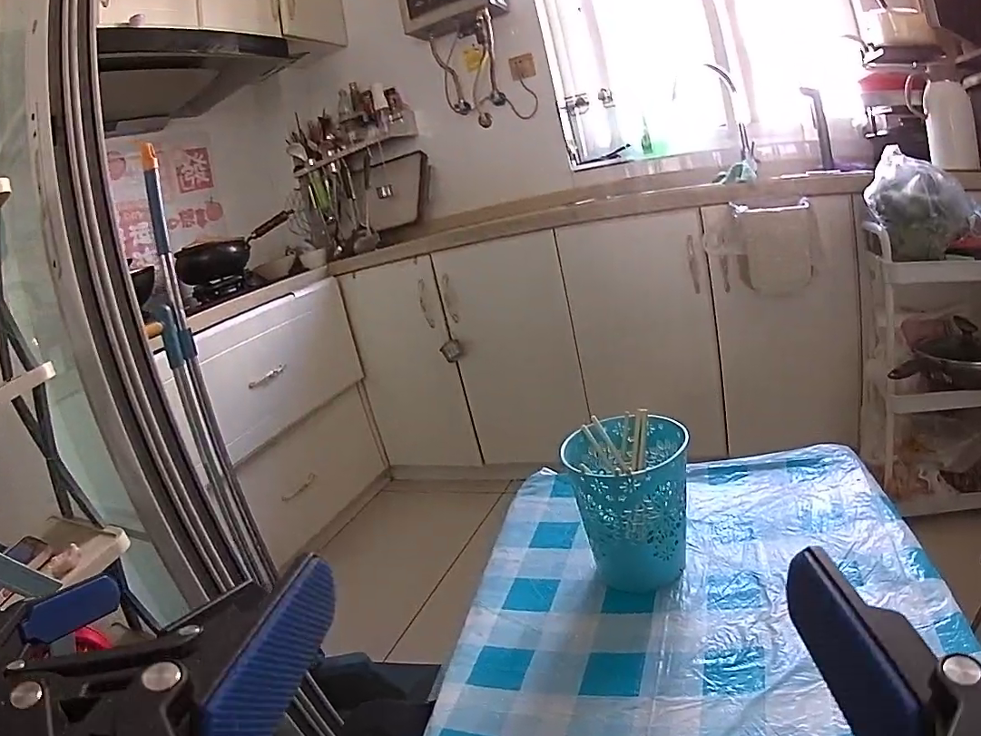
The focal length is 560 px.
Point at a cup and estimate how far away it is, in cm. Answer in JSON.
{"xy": [628, 503], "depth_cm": 51.5}
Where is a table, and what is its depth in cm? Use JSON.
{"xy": [652, 701], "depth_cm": 42.4}
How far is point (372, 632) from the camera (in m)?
1.18
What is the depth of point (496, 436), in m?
1.67
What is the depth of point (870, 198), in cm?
96.5
